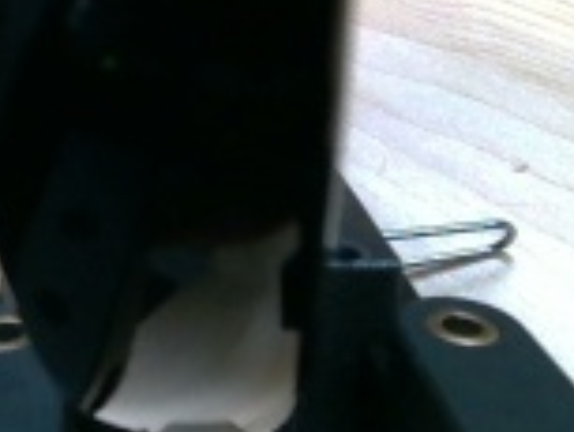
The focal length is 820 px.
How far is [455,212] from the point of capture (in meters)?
0.235

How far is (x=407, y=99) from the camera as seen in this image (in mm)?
259

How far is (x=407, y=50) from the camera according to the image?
27.1cm

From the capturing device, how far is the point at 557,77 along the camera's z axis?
0.843 ft

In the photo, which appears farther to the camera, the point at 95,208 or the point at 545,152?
the point at 545,152

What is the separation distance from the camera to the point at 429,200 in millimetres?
238

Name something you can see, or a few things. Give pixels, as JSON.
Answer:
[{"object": "small wire clip", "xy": [452, 238]}]

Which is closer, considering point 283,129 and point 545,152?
point 283,129

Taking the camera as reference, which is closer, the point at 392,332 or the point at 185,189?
the point at 185,189

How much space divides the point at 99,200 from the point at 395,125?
0.214 metres

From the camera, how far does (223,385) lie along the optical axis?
0.203 feet

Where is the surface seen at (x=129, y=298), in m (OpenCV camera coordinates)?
(-0.010, 0.005, 0.052)

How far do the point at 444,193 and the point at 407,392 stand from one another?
165 mm

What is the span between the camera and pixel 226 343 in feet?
0.189

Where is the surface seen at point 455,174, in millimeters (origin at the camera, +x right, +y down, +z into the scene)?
(46, -12, 242)

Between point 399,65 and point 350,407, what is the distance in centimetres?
19.7

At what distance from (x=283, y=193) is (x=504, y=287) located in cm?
18.2

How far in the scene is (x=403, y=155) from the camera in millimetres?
247
